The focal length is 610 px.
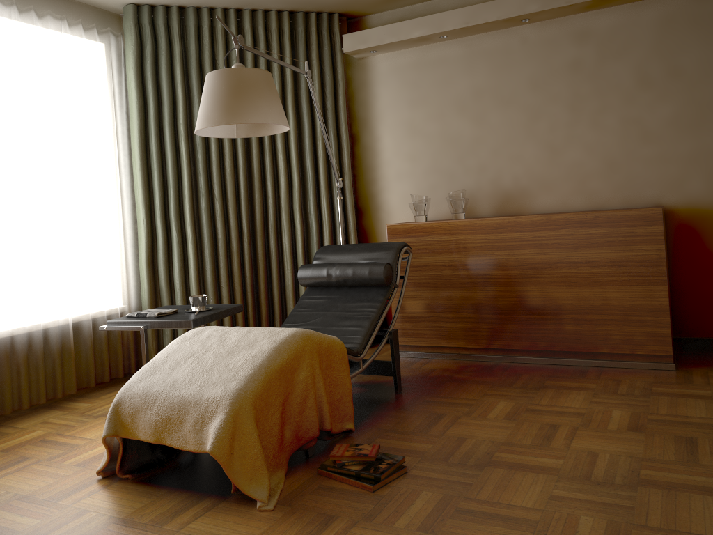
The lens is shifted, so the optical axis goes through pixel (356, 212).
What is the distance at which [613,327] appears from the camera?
138 inches

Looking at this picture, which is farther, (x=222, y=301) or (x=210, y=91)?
(x=222, y=301)

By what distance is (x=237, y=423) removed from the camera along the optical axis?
2.15 m

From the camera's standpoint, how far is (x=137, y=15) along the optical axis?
163 inches

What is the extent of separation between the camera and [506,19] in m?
3.98

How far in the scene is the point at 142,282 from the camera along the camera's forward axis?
13.5 feet

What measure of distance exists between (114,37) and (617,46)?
3.26 metres

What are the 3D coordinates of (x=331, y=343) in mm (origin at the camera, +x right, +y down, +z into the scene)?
(-113, 584, 2727)

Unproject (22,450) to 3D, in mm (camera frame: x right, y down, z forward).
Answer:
(-1537, 1096, 2830)

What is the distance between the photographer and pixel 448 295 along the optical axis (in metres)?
3.96

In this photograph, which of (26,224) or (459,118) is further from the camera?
(459,118)

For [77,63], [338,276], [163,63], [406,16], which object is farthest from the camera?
[406,16]

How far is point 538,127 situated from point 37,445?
3398 mm

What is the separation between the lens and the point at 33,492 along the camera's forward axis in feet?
7.73

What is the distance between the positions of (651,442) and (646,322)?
1.15 meters

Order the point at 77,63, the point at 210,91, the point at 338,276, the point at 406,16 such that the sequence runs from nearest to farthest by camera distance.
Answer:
1. the point at 210,91
2. the point at 338,276
3. the point at 77,63
4. the point at 406,16

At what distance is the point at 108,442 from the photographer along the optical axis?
2347 millimetres

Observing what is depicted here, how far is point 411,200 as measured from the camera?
13.8 feet

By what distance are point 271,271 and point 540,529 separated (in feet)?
9.44

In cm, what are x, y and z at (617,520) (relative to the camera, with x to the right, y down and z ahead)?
(78, 93, 185)

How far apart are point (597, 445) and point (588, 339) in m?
1.22

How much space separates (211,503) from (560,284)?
2.34m

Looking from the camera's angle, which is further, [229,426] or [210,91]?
[210,91]
